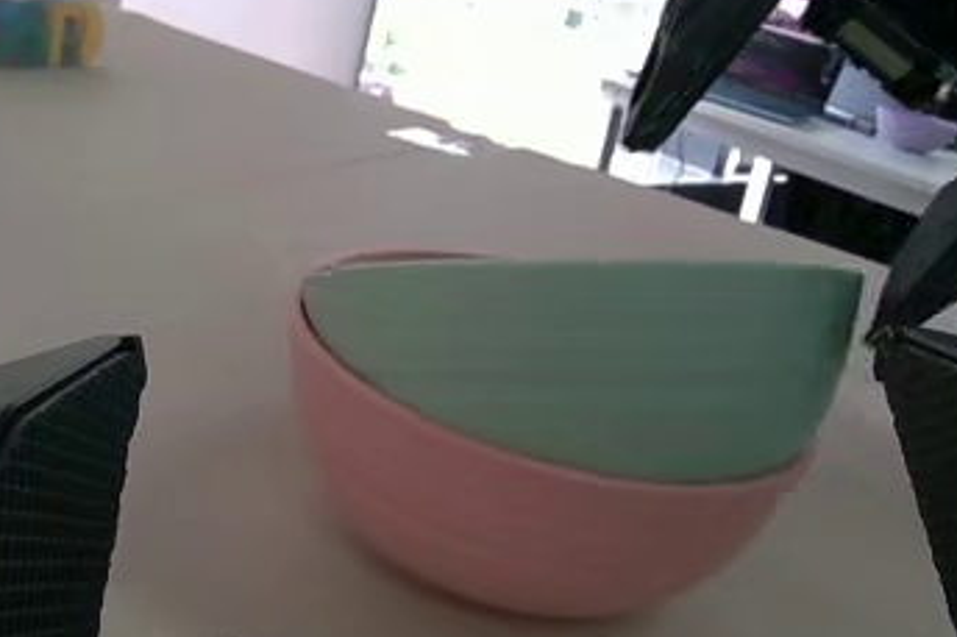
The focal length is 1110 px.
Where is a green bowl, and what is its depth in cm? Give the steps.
Pixel: (694, 396)
Edge pixels: (351, 368), (837, 374)
Size in the image = sqrt((837 - 351)^2 + (374 - 368)^2) = 486 px
Physical size ≈ 10.2 cm
Depth = focal length * physical size / size in the image = 1110 * 10.2 / 486 = 23.3 cm
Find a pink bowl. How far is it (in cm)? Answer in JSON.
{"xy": [510, 532], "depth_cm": 23.3}
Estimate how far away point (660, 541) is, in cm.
23.4
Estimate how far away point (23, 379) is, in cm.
8.4
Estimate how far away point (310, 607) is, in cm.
24.6
